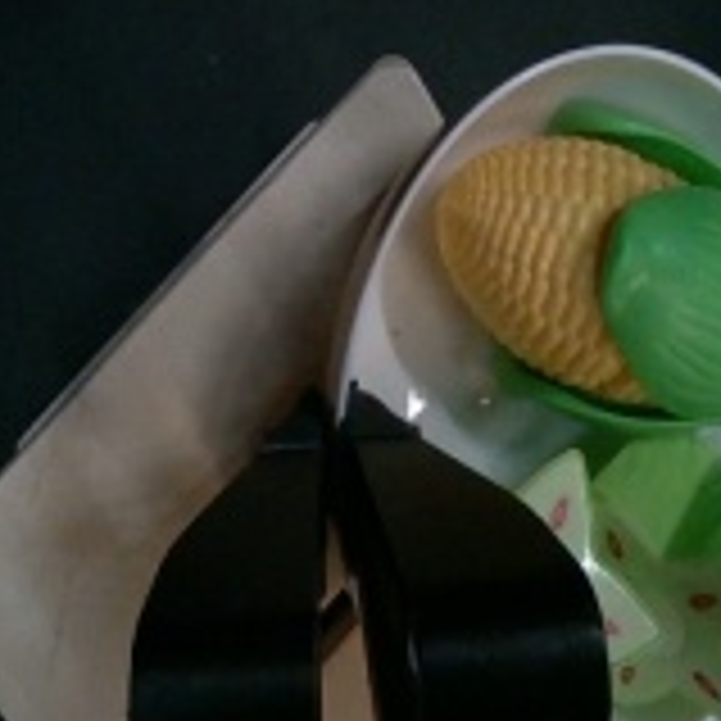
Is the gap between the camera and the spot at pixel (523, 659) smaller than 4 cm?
nope

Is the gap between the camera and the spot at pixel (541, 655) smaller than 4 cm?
nope

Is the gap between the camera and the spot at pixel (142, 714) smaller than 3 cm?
nope

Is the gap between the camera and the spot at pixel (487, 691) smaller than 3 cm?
nope

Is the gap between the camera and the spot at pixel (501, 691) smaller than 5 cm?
nope

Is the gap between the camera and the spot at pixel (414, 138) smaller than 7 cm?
nope

